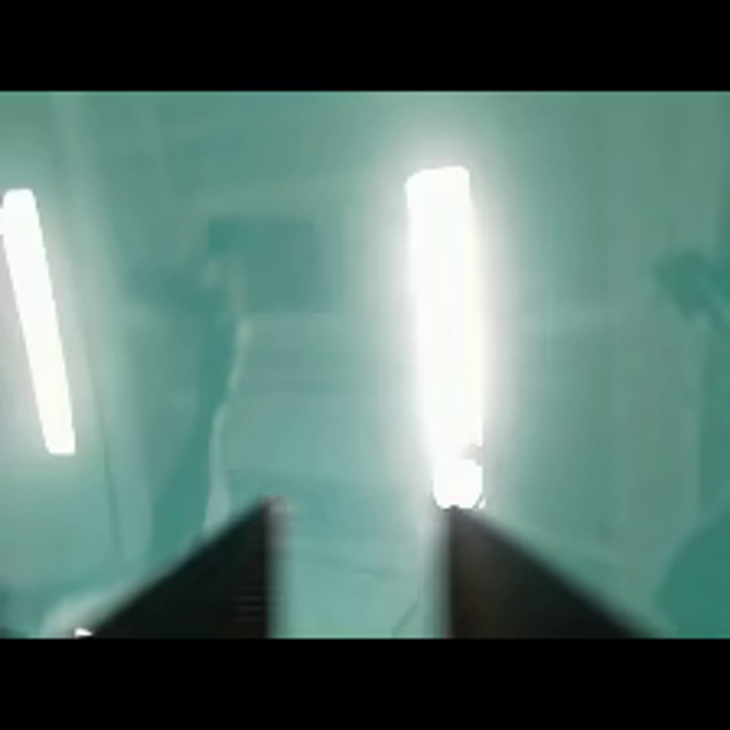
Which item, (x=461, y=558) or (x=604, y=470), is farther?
(x=604, y=470)

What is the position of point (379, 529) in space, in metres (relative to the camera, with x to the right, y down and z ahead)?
(0.042, 0.083, 0.499)

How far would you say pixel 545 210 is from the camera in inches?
15.67

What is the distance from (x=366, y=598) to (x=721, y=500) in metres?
0.232

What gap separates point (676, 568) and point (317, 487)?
223 millimetres

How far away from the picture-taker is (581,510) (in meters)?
0.430

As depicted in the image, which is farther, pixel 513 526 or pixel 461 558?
pixel 513 526

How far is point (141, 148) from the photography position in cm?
50.8

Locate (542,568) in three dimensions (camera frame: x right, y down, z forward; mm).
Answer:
(40, 29, 131)

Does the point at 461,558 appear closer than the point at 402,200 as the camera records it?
Yes

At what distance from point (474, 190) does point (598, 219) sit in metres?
0.068

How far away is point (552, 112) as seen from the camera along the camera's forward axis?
1.261ft

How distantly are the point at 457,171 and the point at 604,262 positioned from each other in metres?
0.094

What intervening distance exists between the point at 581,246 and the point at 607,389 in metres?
0.079

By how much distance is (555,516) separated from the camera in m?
0.438

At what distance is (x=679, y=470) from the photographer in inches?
15.78

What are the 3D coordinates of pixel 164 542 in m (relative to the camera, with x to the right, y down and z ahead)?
(-0.121, 0.109, 0.592)

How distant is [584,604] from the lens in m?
0.117

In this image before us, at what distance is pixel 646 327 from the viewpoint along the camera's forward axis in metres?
0.391

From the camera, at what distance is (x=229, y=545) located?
137mm

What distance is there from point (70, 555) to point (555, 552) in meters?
0.412
